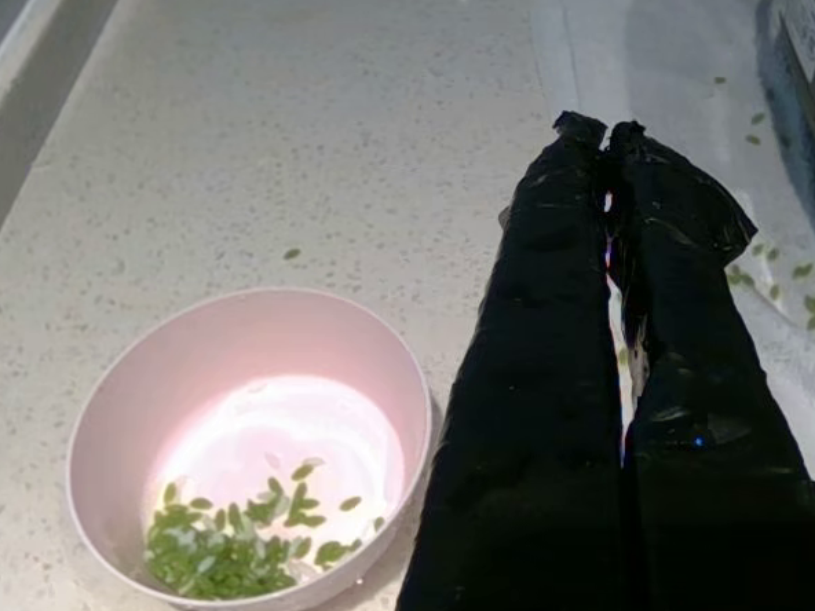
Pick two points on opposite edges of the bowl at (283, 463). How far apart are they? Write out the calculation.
Actual size ~ 11.5 cm
Opposite edges: (100, 382), (401, 515)
Size in pixels = sqrt((401 - 100)**2 + (515 - 382)**2) = 329 px
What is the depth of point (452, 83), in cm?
48.9
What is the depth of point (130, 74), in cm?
49.2
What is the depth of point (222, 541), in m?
0.311
